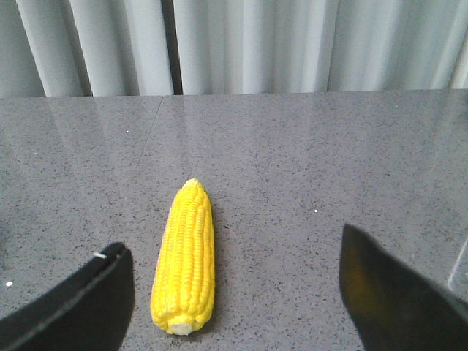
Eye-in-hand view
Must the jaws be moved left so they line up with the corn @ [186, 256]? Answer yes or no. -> Yes
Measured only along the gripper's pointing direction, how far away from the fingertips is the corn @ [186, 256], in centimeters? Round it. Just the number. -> 16
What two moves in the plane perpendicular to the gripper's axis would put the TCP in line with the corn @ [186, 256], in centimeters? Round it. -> left 4, down 11
